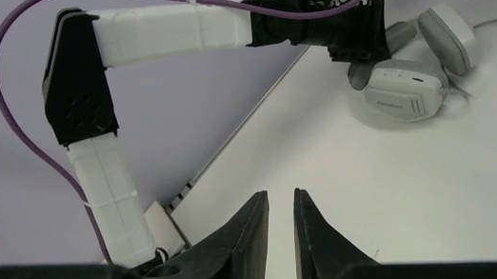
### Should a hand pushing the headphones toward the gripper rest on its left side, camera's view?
No.

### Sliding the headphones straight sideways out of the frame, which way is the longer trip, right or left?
Left.

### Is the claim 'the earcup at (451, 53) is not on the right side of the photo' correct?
No.

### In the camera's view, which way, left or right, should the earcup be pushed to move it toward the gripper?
Left.

